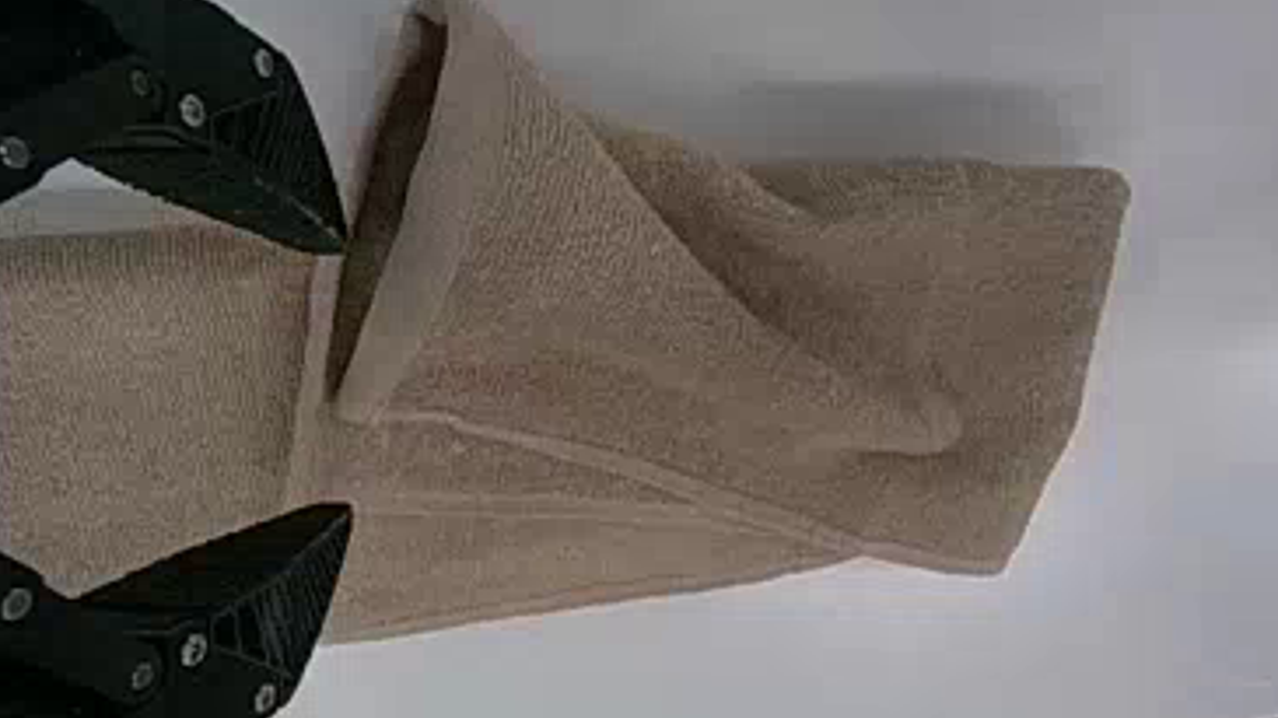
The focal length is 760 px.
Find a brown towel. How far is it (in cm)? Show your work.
Position in the image: (677, 369)
Opposite edges: (45, 244), (1061, 444)
Size in pixels = sqrt((1061 - 45)**2 + (444 - 244)**2) = 1035 px
True size ~ 35.2 cm
Depth = focal length * true size / size in pixels = 760 * 35.2 / 1035 = 25.8 cm
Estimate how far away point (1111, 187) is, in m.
0.264
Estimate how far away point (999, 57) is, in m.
0.250
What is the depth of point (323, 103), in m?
0.212
